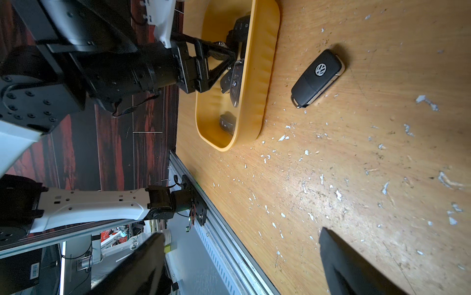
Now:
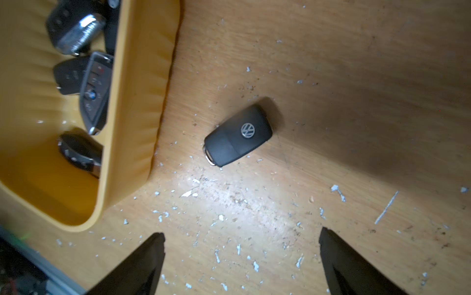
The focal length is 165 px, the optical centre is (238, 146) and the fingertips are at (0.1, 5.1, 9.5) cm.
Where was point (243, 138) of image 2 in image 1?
[318, 76]
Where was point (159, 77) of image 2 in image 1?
[268, 60]
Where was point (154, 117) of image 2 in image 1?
[265, 86]
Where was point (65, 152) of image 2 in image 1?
[222, 122]
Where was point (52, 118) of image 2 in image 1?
[217, 107]
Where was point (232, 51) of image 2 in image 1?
[310, 24]
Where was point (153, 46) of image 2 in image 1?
[263, 40]
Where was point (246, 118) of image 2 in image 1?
[319, 61]
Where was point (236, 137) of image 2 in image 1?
[313, 78]
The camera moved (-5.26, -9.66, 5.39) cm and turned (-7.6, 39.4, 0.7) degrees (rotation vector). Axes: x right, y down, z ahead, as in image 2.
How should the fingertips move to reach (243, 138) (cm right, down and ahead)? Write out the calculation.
Same point in image 1: (318, 76)
Lens distortion: small, but non-square pixels can throw off triangulation
Estimated depth ≈ 14.3 cm
Right of the camera = (x - centre x) × depth / focal length = (243 - 238) × 14.3 / 165 = 0.4 cm
Down from the camera = (y - centre y) × depth / focal length = (138 - 146) × 14.3 / 165 = -0.7 cm
From the fingertips = (right, down, depth) - fingertips = (0.4, -0.7, 14.3) - (0.1, 5.1, 9.5) = (0.3, -5.8, 4.8) cm
Is that point where the fingertips would close? no
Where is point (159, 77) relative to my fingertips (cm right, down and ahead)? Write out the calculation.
Same point in image 1: (268, 60)
Lens distortion: small, but non-square pixels can throw off triangulation
Estimated depth ≈ 15.1 cm
Right of the camera ≈ -7.2 cm
Down from the camera ≈ -5.9 cm
From the fingertips = (right, down, depth) - fingertips = (-7.2, -5.9, 15.1) - (0.1, 5.1, 9.5) = (-7.3, -11.0, 5.6) cm
Is that point where the fingertips would close? no
